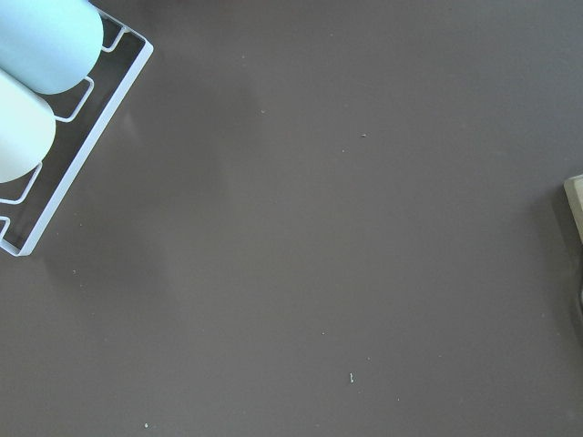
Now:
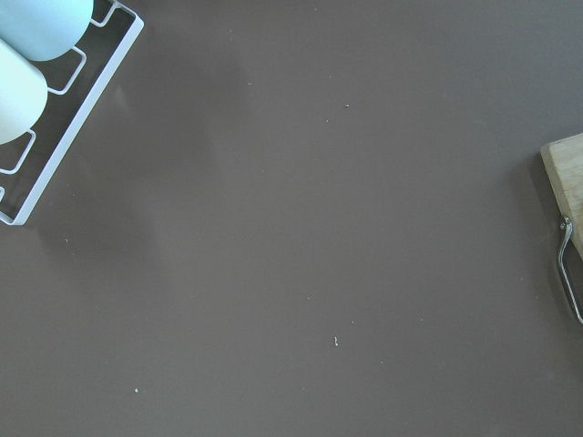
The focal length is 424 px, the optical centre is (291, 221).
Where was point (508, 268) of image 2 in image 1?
[529, 305]
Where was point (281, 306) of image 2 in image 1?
[294, 341]
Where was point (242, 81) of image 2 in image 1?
[255, 109]
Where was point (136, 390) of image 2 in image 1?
[146, 425]
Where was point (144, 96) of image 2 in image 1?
[153, 124]
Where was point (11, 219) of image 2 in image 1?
[17, 250]
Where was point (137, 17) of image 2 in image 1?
[146, 42]
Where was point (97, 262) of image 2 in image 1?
[105, 294]
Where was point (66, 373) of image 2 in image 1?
[74, 408]
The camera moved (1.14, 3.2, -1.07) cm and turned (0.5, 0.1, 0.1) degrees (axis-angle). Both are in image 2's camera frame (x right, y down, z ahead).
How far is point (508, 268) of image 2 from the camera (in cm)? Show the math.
Match in image 1: (529, 305)
Lens distortion: small
With the camera's turn undone = (529, 305) rotated by (-0.5, -0.1, -0.1) degrees = (529, 308)
Shift in y = 308 - 268 = 40 px
Pixels from centre = 308 - 221 = 87 px
Depth = (focal length * move down - pixels from centre * move ahead) / shift = (424 * 3.2 - 87 * (-1.07)) / 40 = (1356.8 - (-93.09)) / 40 = 1449.89 / 40 = 36.2 cm
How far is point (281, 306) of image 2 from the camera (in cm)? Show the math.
Match in image 1: (294, 341)
Lens distortion: small
With the camera's turn undone = (294, 341) rotated by (-0.5, -0.1, -0.1) degrees = (293, 345)
Shift in y = 345 - 306 = 39 px
Pixels from centre = 345 - 221 = 124 px
Depth = (focal length * move down - pixels from centre * move ahead) / shift = (424 * 3.2 - 124 * (-1.07)) / 39 = (1356.8 - (-132.68)) / 39 = 1489.48 / 39 = 38.2 cm
